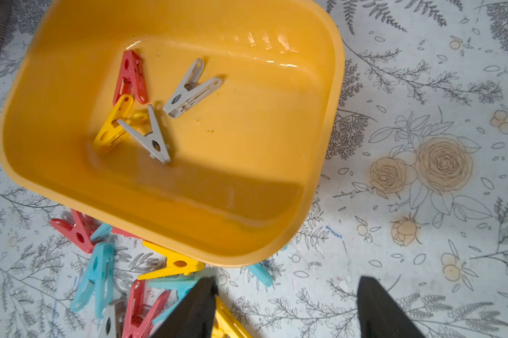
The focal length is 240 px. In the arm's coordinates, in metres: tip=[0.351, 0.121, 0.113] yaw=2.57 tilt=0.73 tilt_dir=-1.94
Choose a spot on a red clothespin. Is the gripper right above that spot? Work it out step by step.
Red clothespin: at (131, 78)
Going straight down, the gripper lands at: (309, 255)
Gap right in the picture ≈ -0.168 m
Gap up in the picture ≈ 0.146 m
Picture right, in the arm's axes = (cos(yaw), sin(yaw)) = (cos(2.57), sin(2.57)) = (-0.841, 0.541)
Picture up, in the arm's axes = (-sin(yaw), cos(yaw)) = (-0.541, -0.841)
Move = gap right · picture right + gap up · picture up = -0.168 · (-0.841, 0.541) + 0.146 · (-0.541, -0.841) = (0.062, -0.214) m
Goal = tip + move = (0.351, 0.121) + (0.062, -0.214) = (0.413, -0.093) m
Distance to move = √(0.062² + (-0.214)²) = 0.223 m
Lined up (within 0.02 m)? 0.223 ≥ 0.02, so no
